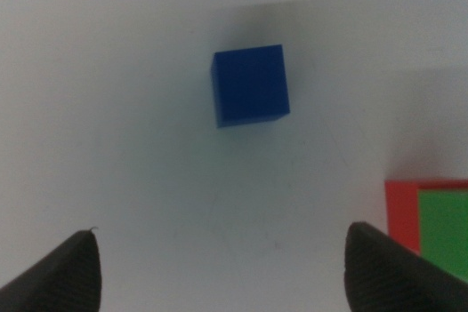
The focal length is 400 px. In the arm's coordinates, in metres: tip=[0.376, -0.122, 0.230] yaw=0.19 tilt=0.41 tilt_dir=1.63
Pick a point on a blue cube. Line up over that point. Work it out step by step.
Blue cube: pixel (248, 70)
Where the gripper would land: (204, 194)
Error right in the image ≈ 0.033 m
Error up in the image ≈ 0.089 m
Image right, in the arm's axes = (cos(yaw), sin(yaw)) = (cos(0.19), sin(0.19)) = (0.982, 0.189)
Image up, in the arm's axes = (-sin(yaw), cos(yaw)) = (-0.189, 0.982)
Move = error right · image right + error up · image up = 0.033 · (0.982, 0.189) + 0.089 · (-0.189, 0.982) = (0.016, 0.094) m
Target = tip + move = (0.376, -0.122) + (0.016, 0.094) = (0.392, -0.028) m
Length of the move = √(0.016² + 0.094²) = 0.095 m
Lined up to begin with (within 0.02 m)? 0.095 ≥ 0.02, so no
